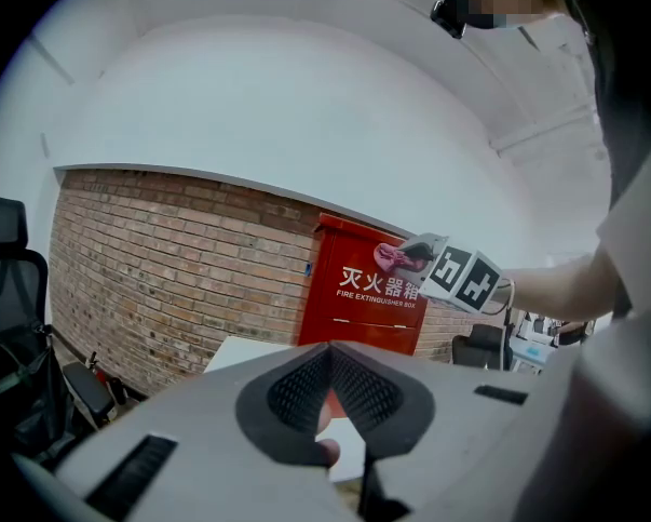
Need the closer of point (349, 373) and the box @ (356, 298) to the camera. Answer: point (349, 373)
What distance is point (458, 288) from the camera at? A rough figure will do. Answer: 6in
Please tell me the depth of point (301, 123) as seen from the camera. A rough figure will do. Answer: 24in
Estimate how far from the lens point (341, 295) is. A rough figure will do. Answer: 14in
